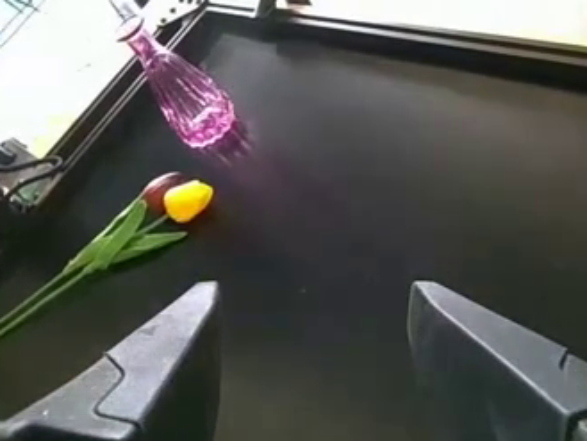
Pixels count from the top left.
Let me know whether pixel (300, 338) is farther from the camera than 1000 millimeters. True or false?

false

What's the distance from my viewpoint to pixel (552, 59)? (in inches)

roughly 18.2 inches

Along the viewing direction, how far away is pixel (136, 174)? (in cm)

roughly 65.8 centimeters

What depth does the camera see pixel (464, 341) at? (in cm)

roughly 8.4 centimeters

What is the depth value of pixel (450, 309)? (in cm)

roughly 9.2 centimeters

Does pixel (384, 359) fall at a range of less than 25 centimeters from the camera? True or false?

false

